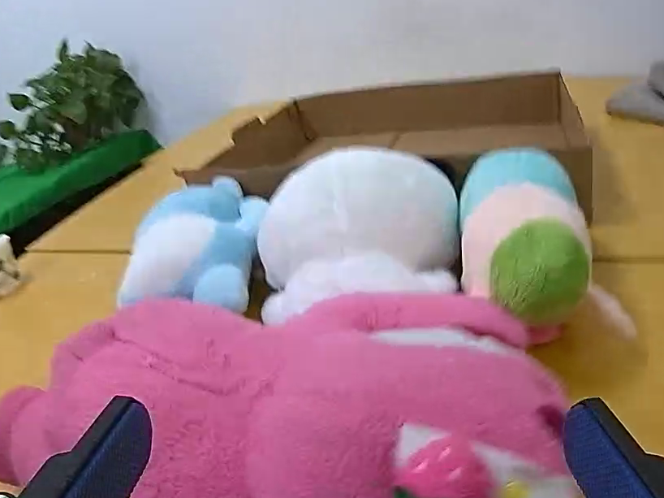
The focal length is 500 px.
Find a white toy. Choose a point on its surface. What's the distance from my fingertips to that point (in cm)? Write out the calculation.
Where the fingertips would meet: pixel (365, 392), depth: about 12.9 cm
White toy: pixel (357, 220), depth: about 34.6 cm
Forward = object depth - fingertip depth = 34.6 - 12.9 = 21.7 cm
Right of the fingertips: about -0.4 cm
Down from the fingertips: about -6.0 cm
Total distance = sqrt(forward^2 + right^2 + down^2) = sqrt(21.7^2 + (-0.4)^2 + (-6.0)^2) = 22.5 cm
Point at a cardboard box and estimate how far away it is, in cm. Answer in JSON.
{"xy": [456, 121], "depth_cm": 76.6}
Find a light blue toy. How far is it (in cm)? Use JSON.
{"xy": [195, 246], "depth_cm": 41.0}
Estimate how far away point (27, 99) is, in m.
1.229
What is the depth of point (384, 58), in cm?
115.1
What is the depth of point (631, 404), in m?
0.264
